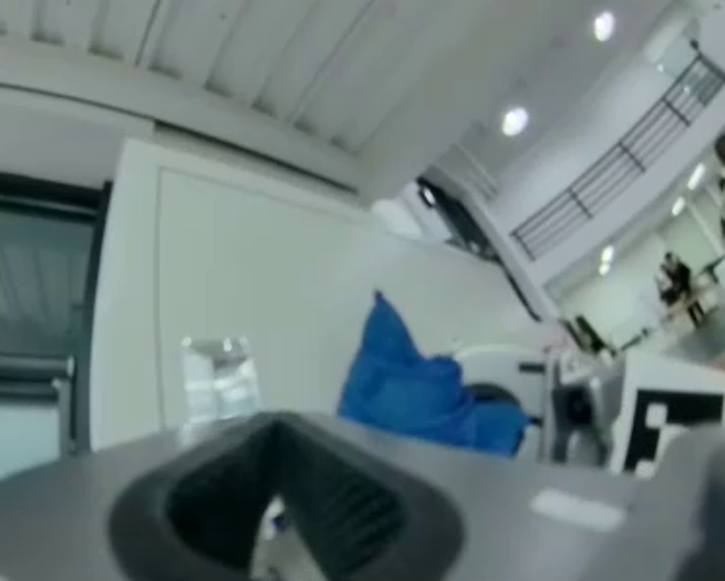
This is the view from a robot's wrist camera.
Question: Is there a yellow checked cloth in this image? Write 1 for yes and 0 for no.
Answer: 0

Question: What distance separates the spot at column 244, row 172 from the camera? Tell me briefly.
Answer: Close to 25.6 cm.

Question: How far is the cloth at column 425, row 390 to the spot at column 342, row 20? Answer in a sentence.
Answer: I get 141.7 cm.

